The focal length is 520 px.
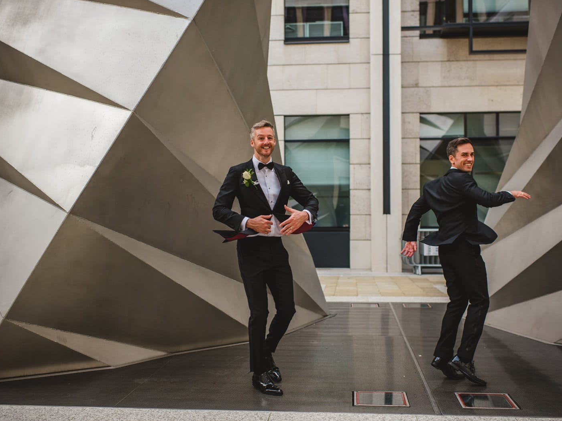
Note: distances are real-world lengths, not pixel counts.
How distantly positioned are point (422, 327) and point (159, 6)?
5072mm

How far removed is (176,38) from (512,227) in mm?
5173

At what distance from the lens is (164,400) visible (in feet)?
13.5

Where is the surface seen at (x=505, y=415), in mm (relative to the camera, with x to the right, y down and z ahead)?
(1561, 1433, 3629)

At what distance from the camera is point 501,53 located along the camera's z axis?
613 inches

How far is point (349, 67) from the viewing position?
636 inches

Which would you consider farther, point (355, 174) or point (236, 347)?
point (355, 174)

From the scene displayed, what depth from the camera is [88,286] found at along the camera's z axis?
485cm

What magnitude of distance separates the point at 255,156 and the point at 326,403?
2.07 meters

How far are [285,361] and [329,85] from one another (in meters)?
12.3

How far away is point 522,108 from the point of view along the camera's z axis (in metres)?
7.90

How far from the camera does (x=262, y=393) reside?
427cm

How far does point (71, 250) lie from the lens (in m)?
4.73

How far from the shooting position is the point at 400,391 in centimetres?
426

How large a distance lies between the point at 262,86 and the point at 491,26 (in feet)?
36.9

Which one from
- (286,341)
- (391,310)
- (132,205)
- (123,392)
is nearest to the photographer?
(123,392)

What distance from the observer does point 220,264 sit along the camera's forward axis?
604 centimetres

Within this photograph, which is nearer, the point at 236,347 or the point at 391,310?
the point at 236,347

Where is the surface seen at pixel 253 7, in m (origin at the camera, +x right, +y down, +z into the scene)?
(-0.35, -2.55, 6.57)

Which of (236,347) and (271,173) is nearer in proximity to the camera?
(271,173)

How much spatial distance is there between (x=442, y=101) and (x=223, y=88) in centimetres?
1147

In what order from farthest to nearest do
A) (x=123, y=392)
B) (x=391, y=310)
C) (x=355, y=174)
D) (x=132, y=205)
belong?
(x=355, y=174) > (x=391, y=310) > (x=132, y=205) > (x=123, y=392)

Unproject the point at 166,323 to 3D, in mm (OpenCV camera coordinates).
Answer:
(-1170, 1162, 5379)
